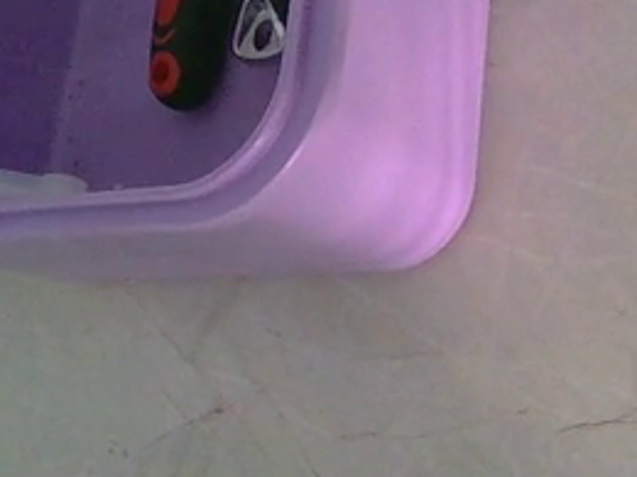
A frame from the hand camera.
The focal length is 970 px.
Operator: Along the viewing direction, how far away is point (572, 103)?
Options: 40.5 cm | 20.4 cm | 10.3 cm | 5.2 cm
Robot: 20.4 cm
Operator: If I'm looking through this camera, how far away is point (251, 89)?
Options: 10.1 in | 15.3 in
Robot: 10.1 in
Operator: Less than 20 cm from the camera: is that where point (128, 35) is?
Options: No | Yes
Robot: No
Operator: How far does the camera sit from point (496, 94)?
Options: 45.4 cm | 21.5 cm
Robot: 21.5 cm
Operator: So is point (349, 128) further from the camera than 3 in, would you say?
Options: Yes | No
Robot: Yes
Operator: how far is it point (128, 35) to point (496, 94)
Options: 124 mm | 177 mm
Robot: 124 mm
